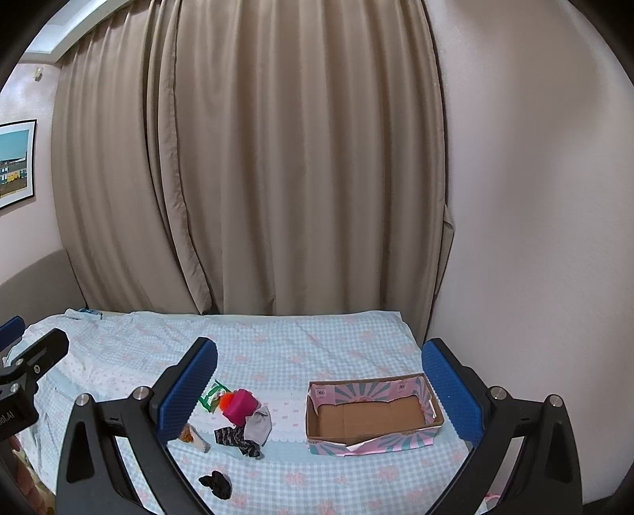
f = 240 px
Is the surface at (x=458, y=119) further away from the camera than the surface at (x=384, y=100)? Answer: no
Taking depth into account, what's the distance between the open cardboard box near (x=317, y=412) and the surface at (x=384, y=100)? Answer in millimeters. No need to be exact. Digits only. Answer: 1066
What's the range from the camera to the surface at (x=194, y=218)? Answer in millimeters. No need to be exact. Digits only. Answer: 934
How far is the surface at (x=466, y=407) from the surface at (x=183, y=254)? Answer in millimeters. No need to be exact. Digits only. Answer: 1060
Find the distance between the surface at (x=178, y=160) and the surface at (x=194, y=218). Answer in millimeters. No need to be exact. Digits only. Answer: 267
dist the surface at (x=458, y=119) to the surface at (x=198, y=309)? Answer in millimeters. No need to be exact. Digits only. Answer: 1340
